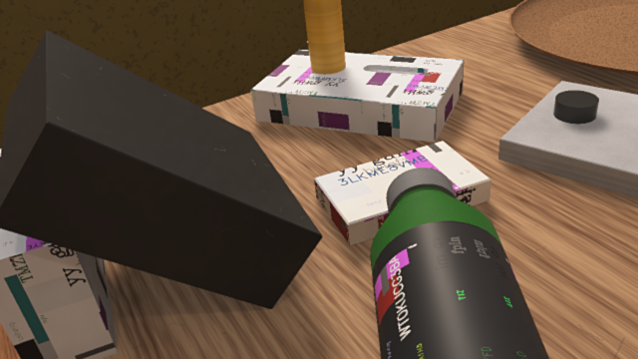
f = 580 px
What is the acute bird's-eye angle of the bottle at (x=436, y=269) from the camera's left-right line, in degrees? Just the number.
90
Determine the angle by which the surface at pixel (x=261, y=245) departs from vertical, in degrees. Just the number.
0
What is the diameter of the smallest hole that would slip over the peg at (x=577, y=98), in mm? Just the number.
23
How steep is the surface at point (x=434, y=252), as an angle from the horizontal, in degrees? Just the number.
12
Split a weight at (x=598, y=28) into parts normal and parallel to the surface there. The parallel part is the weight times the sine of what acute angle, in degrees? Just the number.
0
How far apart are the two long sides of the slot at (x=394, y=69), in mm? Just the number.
12
